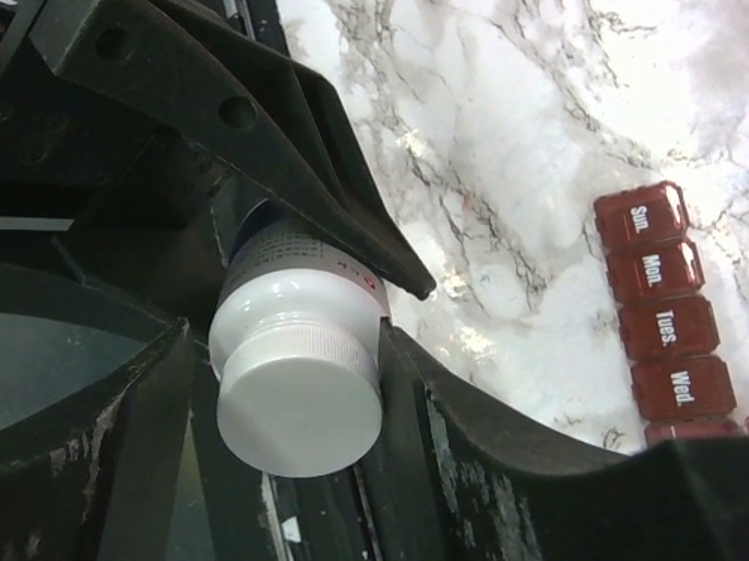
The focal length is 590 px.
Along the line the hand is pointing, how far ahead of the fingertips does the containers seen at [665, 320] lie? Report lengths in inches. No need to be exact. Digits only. 3
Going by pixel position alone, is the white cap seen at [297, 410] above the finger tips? no
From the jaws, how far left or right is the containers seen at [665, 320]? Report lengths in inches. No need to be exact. right: 7
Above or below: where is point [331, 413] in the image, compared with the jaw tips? below
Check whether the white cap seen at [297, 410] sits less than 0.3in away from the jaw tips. no
